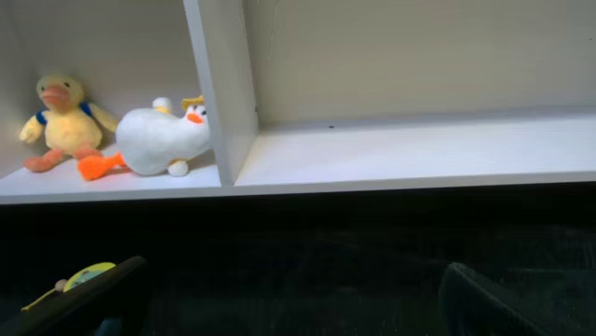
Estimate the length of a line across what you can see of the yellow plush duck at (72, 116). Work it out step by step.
Real span: about 11.0 cm
Endpoints: (56, 164), (82, 89)
Apparent span = sqrt((82 - 56)^2 + (164 - 89)^2) = 79 px
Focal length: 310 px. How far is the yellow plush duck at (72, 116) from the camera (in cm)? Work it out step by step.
Depth = focal length * real span / apparent span = 310 * 11.0 / 79 = 43.2 cm
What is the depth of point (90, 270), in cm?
33.3
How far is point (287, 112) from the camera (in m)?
0.467
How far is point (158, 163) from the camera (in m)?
0.339
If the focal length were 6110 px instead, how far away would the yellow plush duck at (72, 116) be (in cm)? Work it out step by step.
Depth = focal length * real span / apparent span = 6110 * 11.0 / 79 = 850.8 cm
